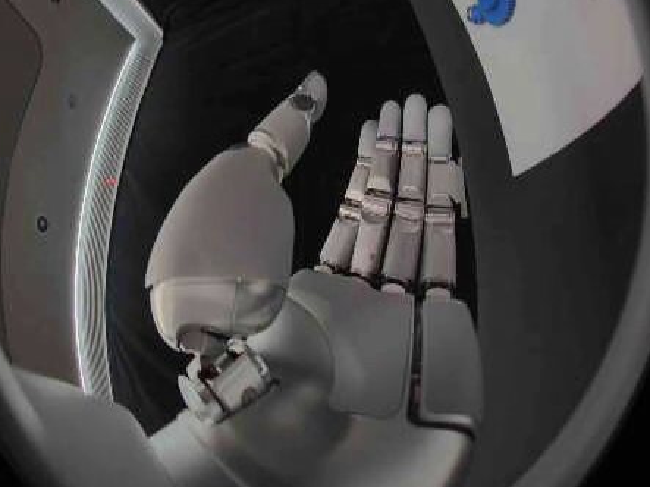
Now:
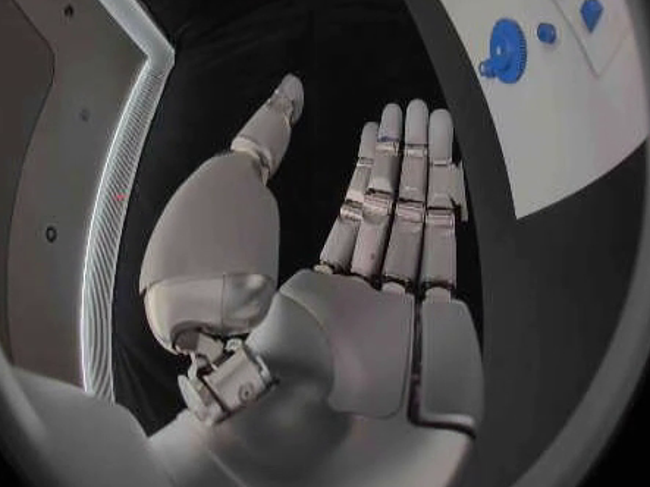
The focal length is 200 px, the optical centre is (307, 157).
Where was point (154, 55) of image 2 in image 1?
[142, 37]
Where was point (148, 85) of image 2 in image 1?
[136, 67]
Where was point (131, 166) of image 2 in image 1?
[120, 151]
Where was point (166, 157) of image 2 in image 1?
[155, 139]
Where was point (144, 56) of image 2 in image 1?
[132, 39]
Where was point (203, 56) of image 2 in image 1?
[191, 36]
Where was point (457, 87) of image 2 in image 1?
[446, 45]
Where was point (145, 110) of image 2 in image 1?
[134, 94]
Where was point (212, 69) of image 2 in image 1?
[199, 48]
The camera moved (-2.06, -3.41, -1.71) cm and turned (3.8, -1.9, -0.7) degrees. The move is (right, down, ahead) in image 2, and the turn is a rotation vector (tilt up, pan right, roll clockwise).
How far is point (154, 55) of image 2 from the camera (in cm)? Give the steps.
In image 1: (142, 37)
Lens distortion: too large to triangulate
Estimated depth ≈ 138.3 cm
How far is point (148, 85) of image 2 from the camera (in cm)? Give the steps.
In image 1: (136, 67)
Lens distortion: too large to triangulate
Estimated depth ≈ 134.2 cm
